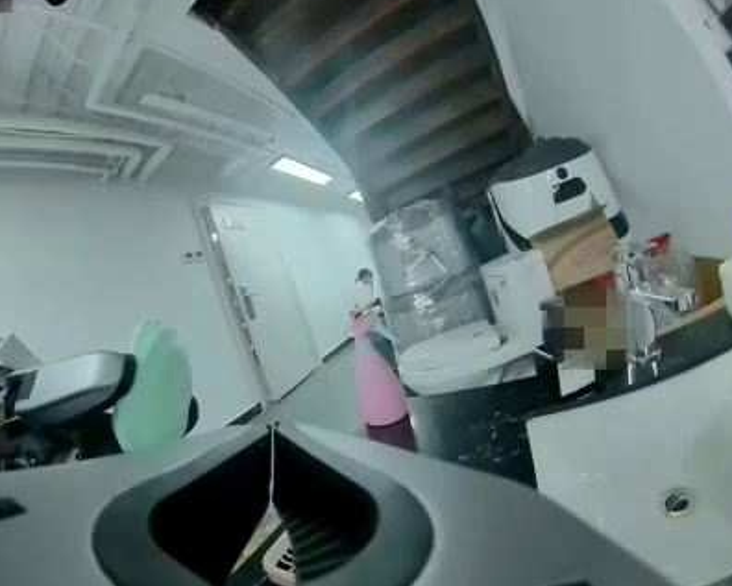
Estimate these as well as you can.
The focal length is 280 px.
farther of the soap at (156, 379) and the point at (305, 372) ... the point at (305, 372)
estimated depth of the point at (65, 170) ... 1.1 m
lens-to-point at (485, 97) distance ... 1.7 m
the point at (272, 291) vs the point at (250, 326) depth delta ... 0.4 m
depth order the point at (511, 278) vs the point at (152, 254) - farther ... the point at (152, 254)
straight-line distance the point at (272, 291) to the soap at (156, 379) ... 2.8 m
